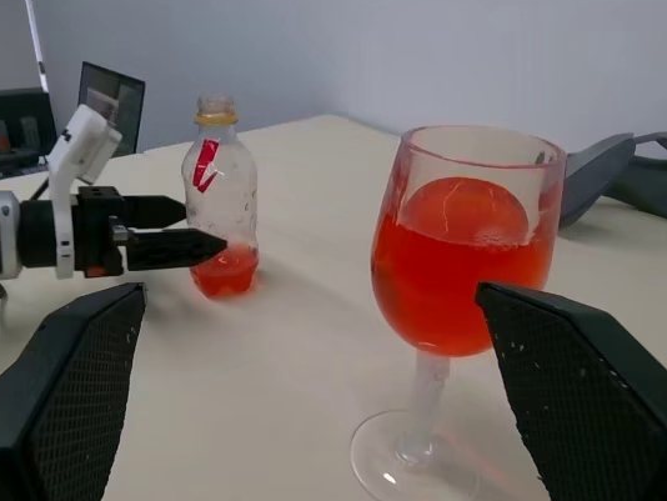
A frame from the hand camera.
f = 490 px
<question>If the robot pushed the red drink at pixel (225, 275) sideways toward the red-orange drink at pixel (459, 233), would it push to the right or left, as seen by the camera?</question>
<answer>right</answer>
<question>If a scanner read this picture from top to bottom, which of the bottle at pixel (220, 170) or the red drink at pixel (225, 275) would get scanned last?</question>
<answer>the red drink</answer>
<question>After the wrist spins the camera 180 degrees about its viewing axis, where does the red-orange drink at pixel (459, 233) appear, right or left?</question>
<answer>left</answer>
